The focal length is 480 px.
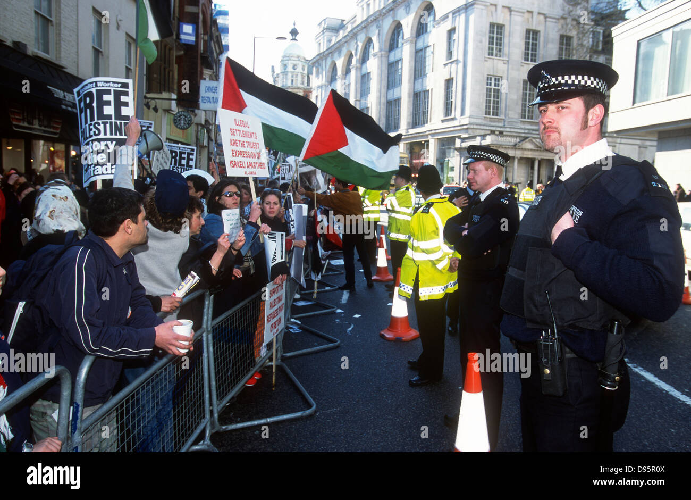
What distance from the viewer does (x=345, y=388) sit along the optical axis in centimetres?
475

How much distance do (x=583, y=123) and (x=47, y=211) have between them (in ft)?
15.1

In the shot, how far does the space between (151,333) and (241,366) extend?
205 cm

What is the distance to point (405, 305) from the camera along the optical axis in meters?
6.40

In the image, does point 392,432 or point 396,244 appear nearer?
point 392,432

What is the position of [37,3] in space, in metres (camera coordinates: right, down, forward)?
(-6.56, -5.24, 10.23)

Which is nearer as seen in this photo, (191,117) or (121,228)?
(121,228)

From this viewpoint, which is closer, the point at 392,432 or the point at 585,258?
the point at 585,258

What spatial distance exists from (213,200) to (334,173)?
1646mm

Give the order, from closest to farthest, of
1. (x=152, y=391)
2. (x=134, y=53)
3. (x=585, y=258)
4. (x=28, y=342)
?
1. (x=585, y=258)
2. (x=28, y=342)
3. (x=152, y=391)
4. (x=134, y=53)

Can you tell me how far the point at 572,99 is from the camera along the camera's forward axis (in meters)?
2.13

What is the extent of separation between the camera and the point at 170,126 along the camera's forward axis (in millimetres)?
22891

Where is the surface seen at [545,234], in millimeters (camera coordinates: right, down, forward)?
(862, -65, 2070)

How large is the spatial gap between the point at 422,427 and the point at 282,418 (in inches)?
45.6

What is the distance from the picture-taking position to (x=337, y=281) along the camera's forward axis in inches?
408

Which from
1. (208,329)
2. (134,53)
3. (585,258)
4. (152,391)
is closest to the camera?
(585,258)

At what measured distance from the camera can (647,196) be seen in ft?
5.99

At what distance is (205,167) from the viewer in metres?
35.1

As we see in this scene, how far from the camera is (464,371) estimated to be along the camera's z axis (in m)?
3.89

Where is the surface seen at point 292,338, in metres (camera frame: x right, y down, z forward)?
(-0.70, 1.17, 6.38)

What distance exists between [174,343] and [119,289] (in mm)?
439

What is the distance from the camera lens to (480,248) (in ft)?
12.0

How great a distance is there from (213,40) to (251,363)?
42486mm
